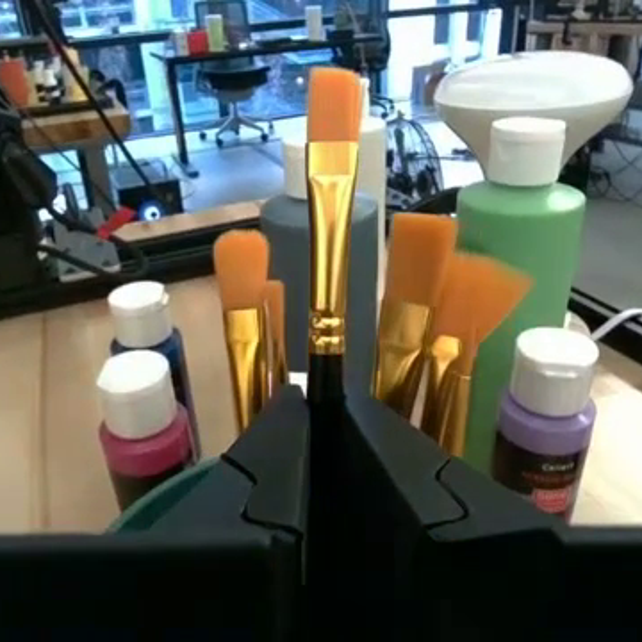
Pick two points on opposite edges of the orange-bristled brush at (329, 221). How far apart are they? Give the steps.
Actual size ≈ 5.4 cm
Edges: (322, 398), (336, 69)
Apparent size = √((336 - 322)² + (398 - 69)²) = 329 px
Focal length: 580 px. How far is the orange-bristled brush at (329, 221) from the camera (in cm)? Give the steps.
Distance = focal length · actual size / apparent size = 580 · 5.4 / 329 = 9.5 cm
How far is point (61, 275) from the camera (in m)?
0.48
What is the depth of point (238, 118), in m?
4.41
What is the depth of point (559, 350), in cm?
19.8
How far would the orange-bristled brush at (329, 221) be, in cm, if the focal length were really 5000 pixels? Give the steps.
Distance = focal length · actual size / apparent size = 5000 · 5.4 / 329 = 82.1 cm
